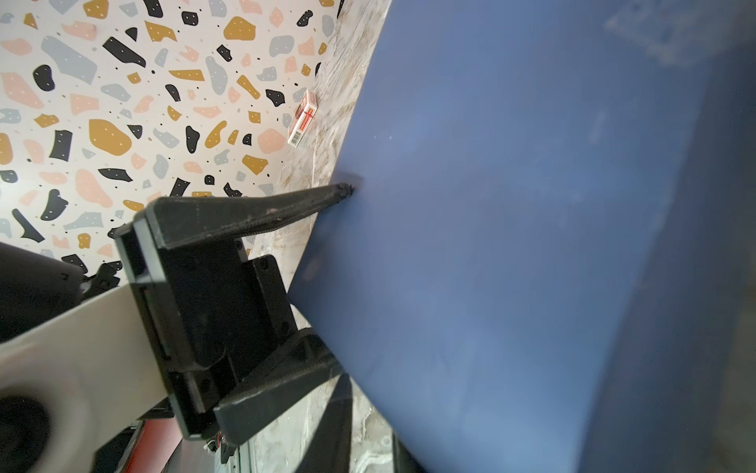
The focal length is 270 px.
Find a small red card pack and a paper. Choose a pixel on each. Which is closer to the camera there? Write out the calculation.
Small red card pack: at (302, 118), depth ≈ 49.7 cm
Paper: at (511, 245), depth ≈ 4.6 cm
Depths: 4.6 < 49.7
Closer: paper
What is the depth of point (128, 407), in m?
0.100
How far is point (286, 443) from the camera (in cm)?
25.1
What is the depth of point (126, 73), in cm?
49.4
